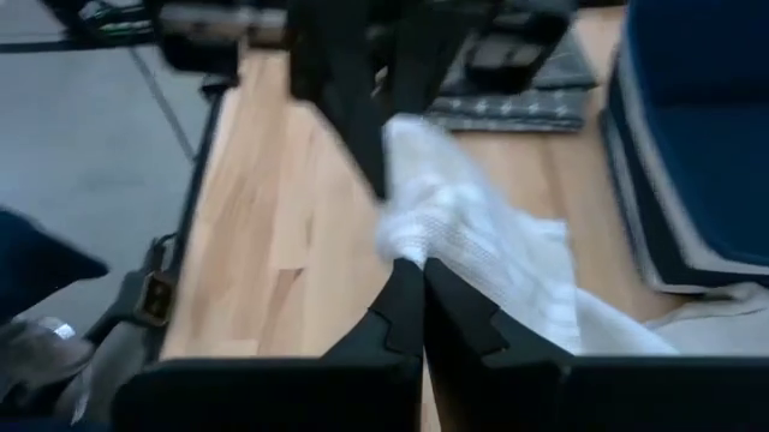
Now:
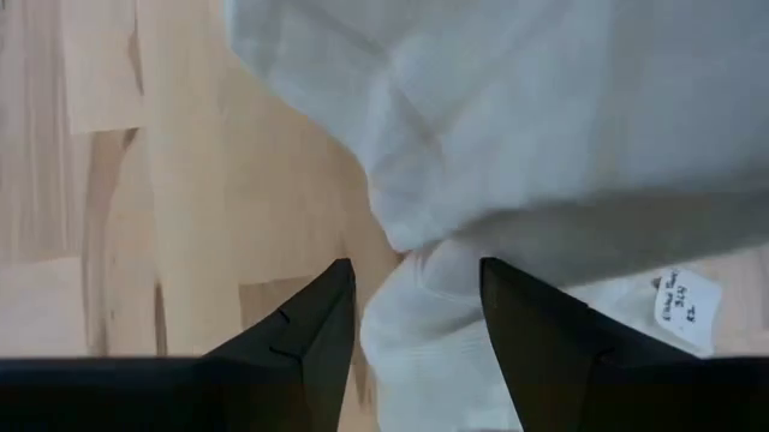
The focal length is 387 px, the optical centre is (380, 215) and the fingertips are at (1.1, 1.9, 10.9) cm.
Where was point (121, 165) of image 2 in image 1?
[290, 288]
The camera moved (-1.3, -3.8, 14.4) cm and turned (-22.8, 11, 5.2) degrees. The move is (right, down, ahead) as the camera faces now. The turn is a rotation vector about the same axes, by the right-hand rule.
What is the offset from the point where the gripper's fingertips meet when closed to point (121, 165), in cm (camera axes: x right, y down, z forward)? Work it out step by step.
Match in image 1: (290, 288)
Lens distortion: small
Without the rotation = (290, 288) rotated by (22.8, -11, -5.2) degrees = (206, 143)
Disparity in x = 206 - 121 = 85 px
Pixels from centre = 206 - 380 = -174 px
Depth = (focal length * move right - pixels from centre * move ahead) / disparity = (387 * (-1.3) - (-174) * 14.4) / 85 = (-503.1 - (-2505.6)) / 85 = 2002.5 / 85 = 23.6 cm
Right of the camera: about -16.0 cm
Down from the camera: about -3.1 cm
From the fingertips = (right, down, depth) - fingertips = (-16.0, -3.1, 23.6) - (1.1, 1.9, 10.9) = (-17.1, -5.0, 12.7) cm
If I closed now, would that point be between the fingertips? no
